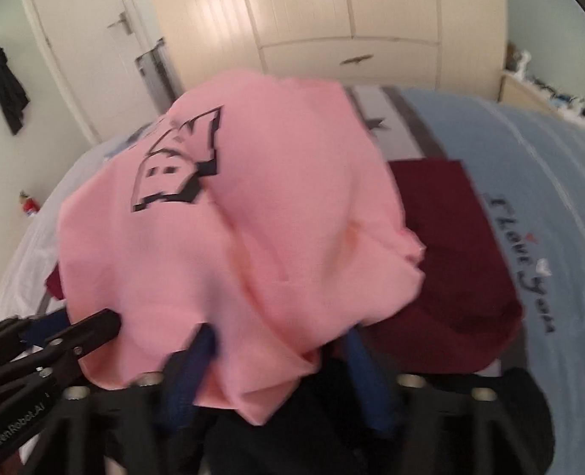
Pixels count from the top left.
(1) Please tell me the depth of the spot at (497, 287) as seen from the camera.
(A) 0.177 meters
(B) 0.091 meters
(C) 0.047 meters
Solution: A
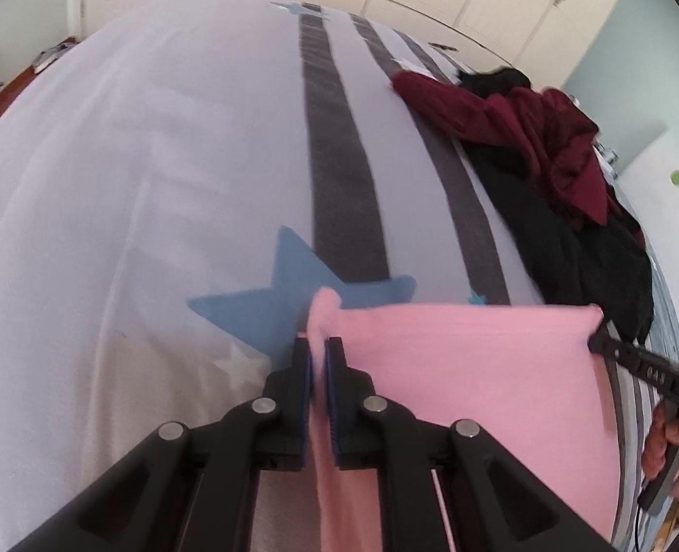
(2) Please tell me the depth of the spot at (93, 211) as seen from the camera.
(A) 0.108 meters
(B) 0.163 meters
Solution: A
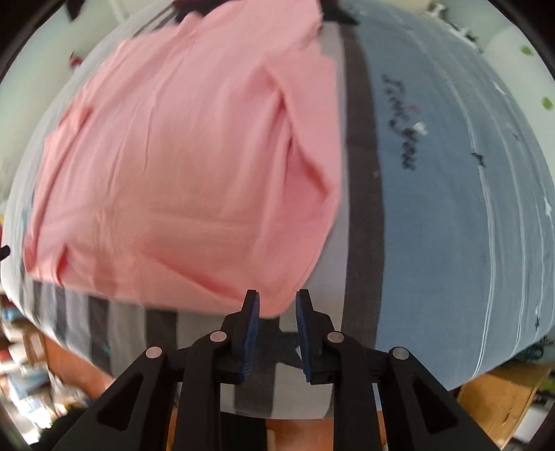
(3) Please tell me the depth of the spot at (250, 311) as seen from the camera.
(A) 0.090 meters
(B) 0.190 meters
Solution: A
